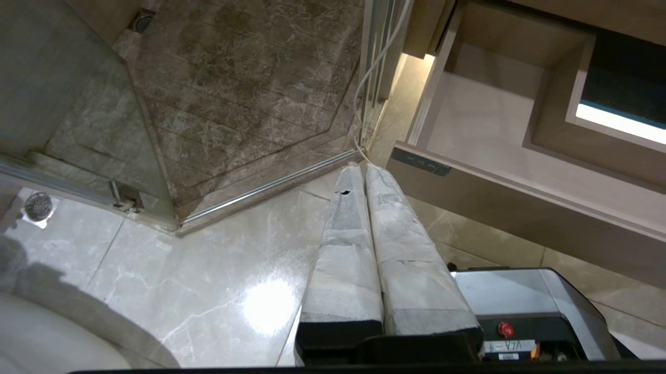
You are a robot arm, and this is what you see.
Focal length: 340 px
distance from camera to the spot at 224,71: 1037 millimetres
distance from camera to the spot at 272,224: 940 millimetres
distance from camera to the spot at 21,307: 830 millimetres
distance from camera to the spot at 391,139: 1010 millimetres
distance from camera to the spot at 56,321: 831 millimetres
